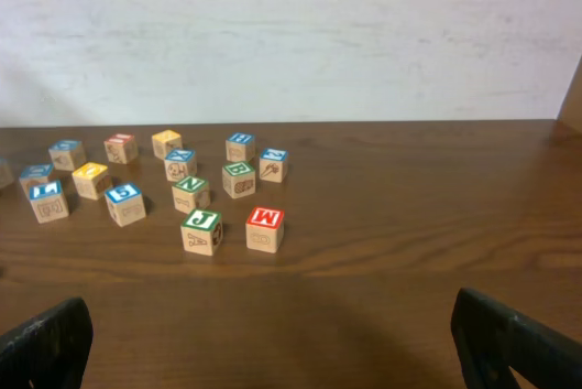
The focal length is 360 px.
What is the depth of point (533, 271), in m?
0.322
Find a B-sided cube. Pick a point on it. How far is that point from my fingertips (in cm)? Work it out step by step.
Where the fingertips would meet: at (263, 327), depth ≈ 9.5 cm
B-sided cube: at (202, 226), depth ≈ 32.8 cm
Forward = object depth - fingertip depth = 32.8 - 9.5 = 23.3 cm
Right of the fingertips ≈ -5.6 cm
Down from the fingertips ≈ -0.7 cm
Total distance = sqrt(forward^2 + right^2 + down^2) = sqrt(23.3^2 + (-5.6)^2 + (-0.7)^2) = 24.0 cm
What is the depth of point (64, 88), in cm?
56.4
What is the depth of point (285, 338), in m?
0.265
